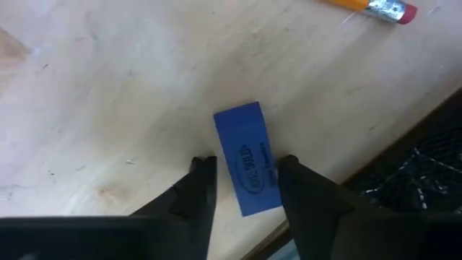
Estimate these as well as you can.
Jaw opening for the small blue eraser?
-> 19 mm.
